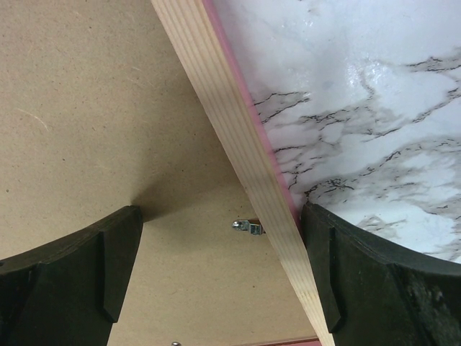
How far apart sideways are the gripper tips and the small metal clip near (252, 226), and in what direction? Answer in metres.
right 0.017

